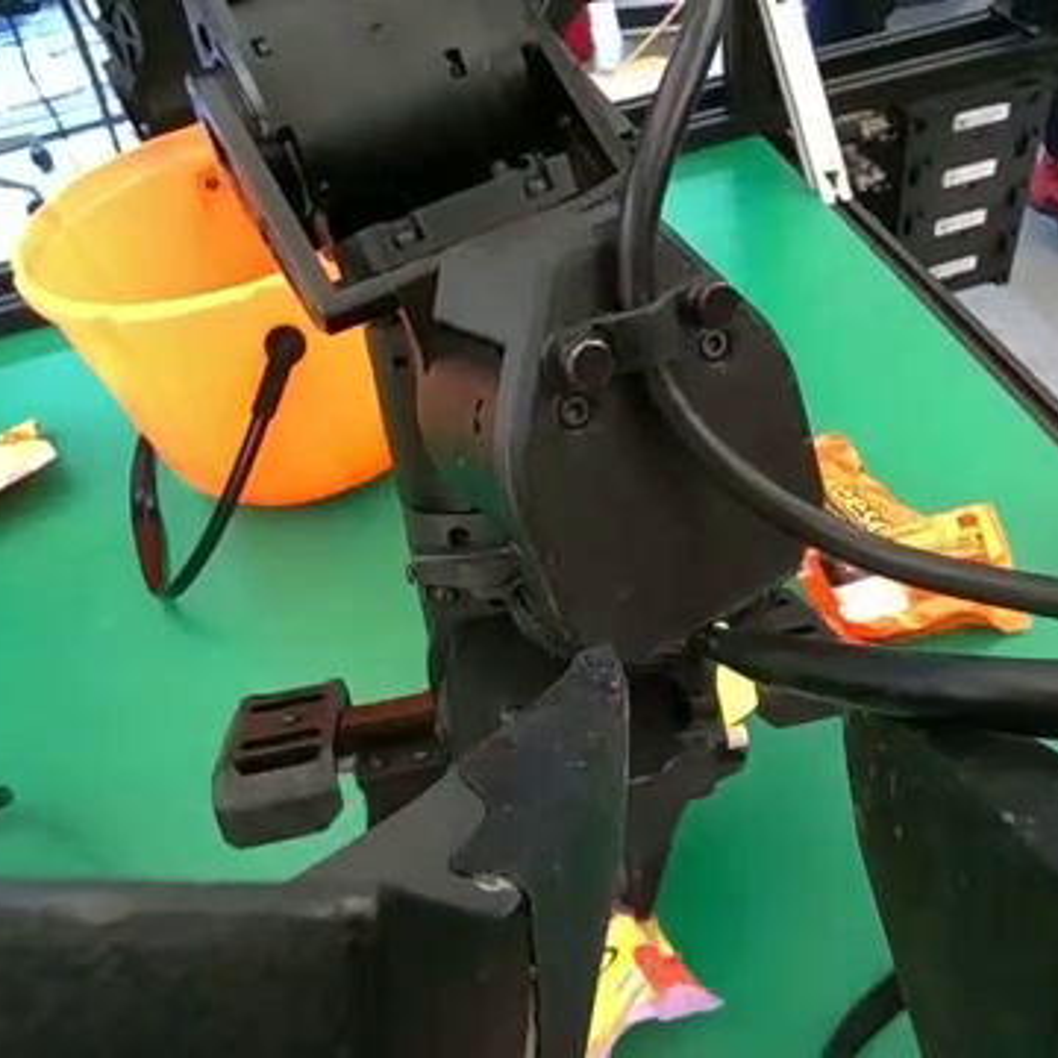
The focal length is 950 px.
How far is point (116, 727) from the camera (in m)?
0.396
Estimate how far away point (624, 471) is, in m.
0.160
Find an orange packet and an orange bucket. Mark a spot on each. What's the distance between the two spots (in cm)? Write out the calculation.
Orange packet: at (877, 612), depth ≈ 36.5 cm
Orange bucket: at (145, 268), depth ≈ 47.2 cm
Difference across the image ≈ 37.3 cm
Depth difference = 47.2 − 36.5 = 10.7 cm
Distance = √(difference across the image² + depth difference²) = √(37.3² + 10.7²) = 38.8 cm
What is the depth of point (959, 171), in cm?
72.5
